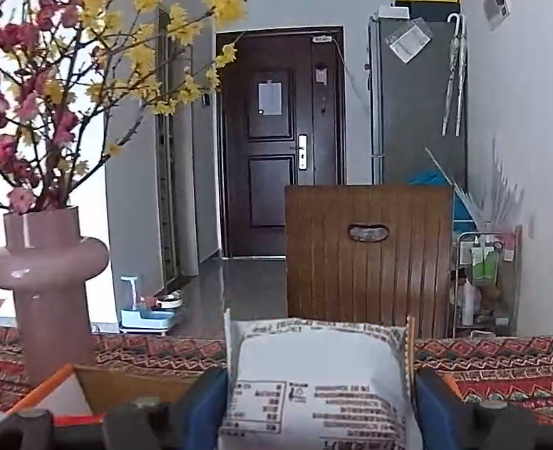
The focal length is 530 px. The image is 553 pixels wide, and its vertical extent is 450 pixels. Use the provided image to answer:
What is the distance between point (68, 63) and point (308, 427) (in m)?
0.519

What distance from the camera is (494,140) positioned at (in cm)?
231.0

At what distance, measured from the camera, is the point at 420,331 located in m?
1.178

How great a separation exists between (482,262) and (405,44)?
61.65 inches

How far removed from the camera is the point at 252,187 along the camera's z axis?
193.31 inches

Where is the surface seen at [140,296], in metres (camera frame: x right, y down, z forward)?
(-0.825, 0.420, 3.104)

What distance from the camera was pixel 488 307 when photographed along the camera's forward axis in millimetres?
1995

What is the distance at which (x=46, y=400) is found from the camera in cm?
38.1

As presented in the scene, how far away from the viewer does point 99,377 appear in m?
0.433

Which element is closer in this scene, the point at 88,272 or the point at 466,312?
the point at 88,272

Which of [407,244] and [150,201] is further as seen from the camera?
[150,201]

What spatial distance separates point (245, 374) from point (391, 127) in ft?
9.930

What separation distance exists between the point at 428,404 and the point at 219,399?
4.7 cm

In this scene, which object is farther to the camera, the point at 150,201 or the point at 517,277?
the point at 150,201

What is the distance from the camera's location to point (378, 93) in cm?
299.9

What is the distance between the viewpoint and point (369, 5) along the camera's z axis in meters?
4.391

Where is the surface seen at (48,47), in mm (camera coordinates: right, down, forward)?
(-235, -182, 485)

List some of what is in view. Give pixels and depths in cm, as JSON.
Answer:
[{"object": "dark door", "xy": [281, 140], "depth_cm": 484.9}]
